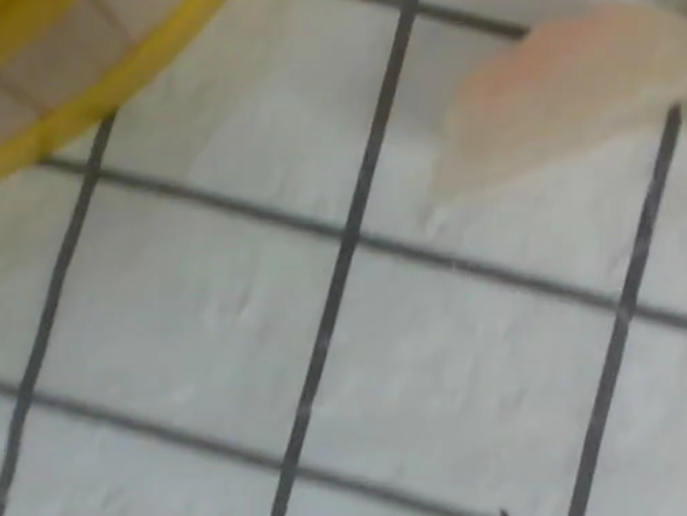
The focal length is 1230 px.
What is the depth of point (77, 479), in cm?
22.2
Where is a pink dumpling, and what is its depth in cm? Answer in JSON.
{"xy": [577, 83], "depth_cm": 19.7}
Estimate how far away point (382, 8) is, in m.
0.223
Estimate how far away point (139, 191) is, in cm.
22.5
